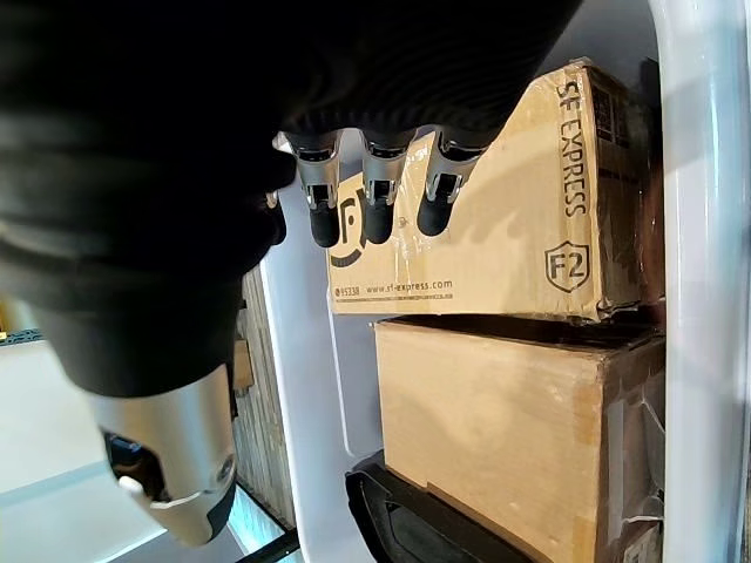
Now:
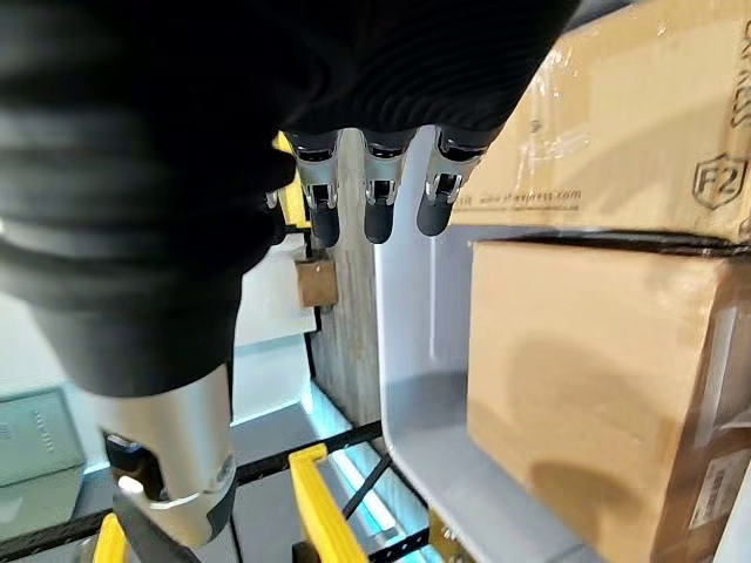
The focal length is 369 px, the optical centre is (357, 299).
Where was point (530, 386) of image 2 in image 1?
[448, 478]
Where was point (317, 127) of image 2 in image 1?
on the gripper
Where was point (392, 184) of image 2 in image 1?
on the gripper
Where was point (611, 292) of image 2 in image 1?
[501, 372]
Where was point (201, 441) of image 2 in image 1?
on the gripper
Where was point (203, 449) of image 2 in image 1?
on the gripper
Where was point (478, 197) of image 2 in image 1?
[364, 287]
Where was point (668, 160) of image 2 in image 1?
[520, 249]
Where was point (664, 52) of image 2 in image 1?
[497, 155]
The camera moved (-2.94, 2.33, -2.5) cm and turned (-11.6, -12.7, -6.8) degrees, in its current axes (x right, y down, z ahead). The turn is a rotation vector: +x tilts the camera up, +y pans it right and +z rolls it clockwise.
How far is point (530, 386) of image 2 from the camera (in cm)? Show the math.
Same point in image 1: (448, 478)
Lens distortion: small
Corrected for the turn = (448, 478) rotated by (11.6, 12.7, 6.8) degrees = (512, 416)
Disparity in y = 416 − 386 = 30 px
Pixels from centre = 416 − 299 = 117 px
Depth = (focal length × move down − pixels from centre × move ahead) / disparity = (369 × 2.33 − 117 × (-2.5)) / 30 = (859.77 − (-292.5)) / 30 = 1152.27 / 30 = 38.4 cm
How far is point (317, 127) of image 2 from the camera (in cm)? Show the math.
Same point in image 1: it moves with the camera, so can't triangulate
Estimated depth ≈ 8.8 cm
